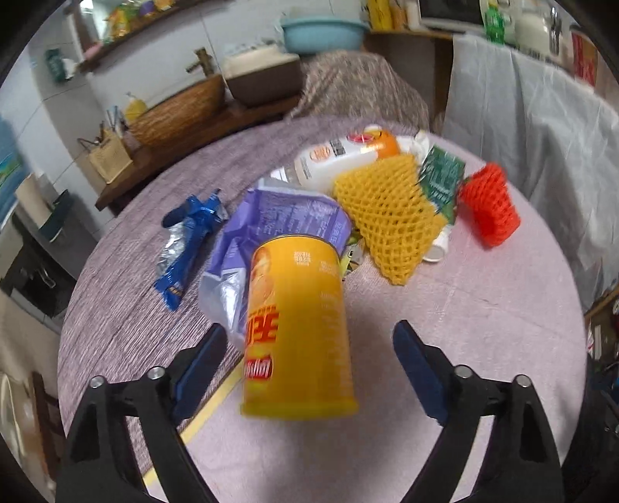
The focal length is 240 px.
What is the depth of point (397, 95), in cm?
68.5
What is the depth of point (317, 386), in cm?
10.1
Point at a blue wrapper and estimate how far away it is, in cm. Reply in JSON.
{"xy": [196, 219], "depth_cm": 24.3}
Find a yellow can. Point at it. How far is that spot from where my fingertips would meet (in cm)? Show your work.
Where the fingertips would meet: at (310, 321), depth ≈ 13.1 cm
Yellow can: at (297, 372), depth ≈ 10.4 cm
Ahead = object depth − fingertip depth = 10.4 − 13.1 = -2.7 cm
Right of the fingertips ≈ -0.6 cm
Down from the fingertips ≈ 1.9 cm
Total distance = √(ahead² + right² + down²) = √((-2.7)² + (-0.6)² + 1.9²) = 3.4 cm
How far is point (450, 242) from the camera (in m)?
0.21
